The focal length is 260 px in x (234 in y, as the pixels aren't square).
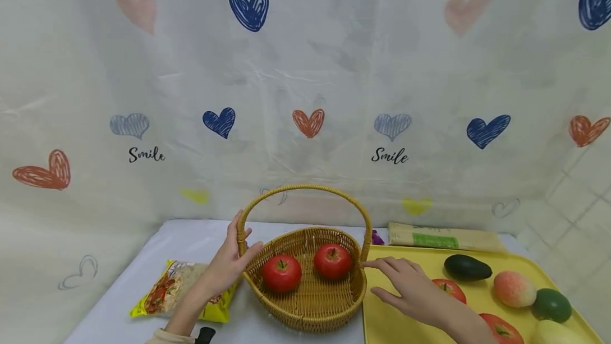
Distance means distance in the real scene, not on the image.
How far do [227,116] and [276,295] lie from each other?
18.49 inches

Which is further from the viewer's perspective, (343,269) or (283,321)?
(343,269)

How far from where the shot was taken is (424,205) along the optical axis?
0.694 meters

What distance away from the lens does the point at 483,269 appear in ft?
1.790

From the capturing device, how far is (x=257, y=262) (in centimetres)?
58.9

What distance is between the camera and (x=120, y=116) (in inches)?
22.57

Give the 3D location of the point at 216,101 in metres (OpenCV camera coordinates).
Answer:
(-0.206, -0.182, 0.629)

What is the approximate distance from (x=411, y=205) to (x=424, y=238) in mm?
100

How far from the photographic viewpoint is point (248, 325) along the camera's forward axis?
0.510m

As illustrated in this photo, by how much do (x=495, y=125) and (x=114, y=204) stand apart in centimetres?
87.8

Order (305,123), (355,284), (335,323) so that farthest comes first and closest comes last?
(305,123) > (355,284) > (335,323)

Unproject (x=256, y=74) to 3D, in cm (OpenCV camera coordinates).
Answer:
(-10.8, -23.6, 59.2)

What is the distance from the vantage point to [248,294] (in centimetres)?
57.0

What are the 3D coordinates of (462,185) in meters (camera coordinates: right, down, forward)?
(0.390, 0.038, 0.643)

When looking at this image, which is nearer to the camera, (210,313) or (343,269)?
(210,313)

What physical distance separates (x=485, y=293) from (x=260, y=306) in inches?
19.25

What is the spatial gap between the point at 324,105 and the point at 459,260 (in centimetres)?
49.5

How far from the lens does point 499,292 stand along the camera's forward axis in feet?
1.710

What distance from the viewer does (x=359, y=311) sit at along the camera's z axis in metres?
0.520

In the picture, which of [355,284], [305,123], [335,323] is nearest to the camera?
[335,323]

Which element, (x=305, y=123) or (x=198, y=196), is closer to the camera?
(x=305, y=123)

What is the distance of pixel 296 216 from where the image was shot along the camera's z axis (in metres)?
0.793

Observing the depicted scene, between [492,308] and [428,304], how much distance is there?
273mm
